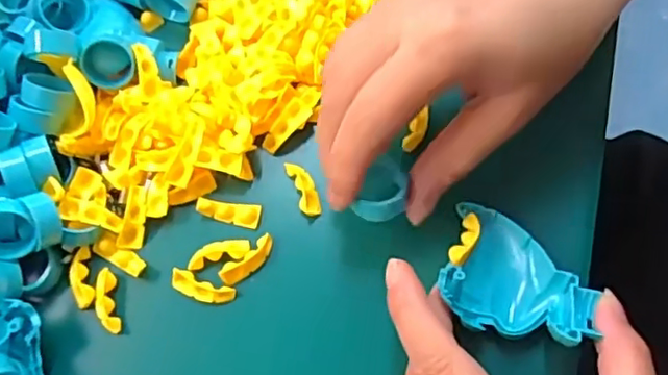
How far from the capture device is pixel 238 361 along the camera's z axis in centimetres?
29.6

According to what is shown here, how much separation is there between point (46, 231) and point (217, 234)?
76mm

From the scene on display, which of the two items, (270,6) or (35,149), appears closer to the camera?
(35,149)

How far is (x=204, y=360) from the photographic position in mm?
293

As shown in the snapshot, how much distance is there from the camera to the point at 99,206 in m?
0.294

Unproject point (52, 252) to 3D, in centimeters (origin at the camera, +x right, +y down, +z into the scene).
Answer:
(-13.1, 3.0, 29.5)

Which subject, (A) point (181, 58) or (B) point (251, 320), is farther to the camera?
(A) point (181, 58)

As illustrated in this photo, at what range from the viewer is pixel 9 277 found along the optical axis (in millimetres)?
280

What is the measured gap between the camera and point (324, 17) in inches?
12.60

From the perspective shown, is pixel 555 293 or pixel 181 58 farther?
pixel 181 58

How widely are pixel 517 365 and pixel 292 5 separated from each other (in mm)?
205

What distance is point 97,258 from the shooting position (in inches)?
11.90

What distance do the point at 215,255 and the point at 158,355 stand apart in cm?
5.2

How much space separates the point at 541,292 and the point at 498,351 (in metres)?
0.033

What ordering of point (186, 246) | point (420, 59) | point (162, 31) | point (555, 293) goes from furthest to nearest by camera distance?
1. point (162, 31)
2. point (186, 246)
3. point (555, 293)
4. point (420, 59)

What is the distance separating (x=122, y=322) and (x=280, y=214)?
0.288 ft

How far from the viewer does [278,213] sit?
0.306 meters

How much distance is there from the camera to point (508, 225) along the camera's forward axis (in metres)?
0.293

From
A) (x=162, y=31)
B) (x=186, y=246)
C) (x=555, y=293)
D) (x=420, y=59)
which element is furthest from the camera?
(x=162, y=31)

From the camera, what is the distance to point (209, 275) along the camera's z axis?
295 millimetres

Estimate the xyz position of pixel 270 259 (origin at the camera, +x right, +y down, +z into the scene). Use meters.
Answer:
(-0.030, 0.034, 0.301)

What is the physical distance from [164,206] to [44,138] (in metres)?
0.064

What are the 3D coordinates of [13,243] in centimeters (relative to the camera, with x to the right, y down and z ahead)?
(-14.6, 2.5, 28.9)
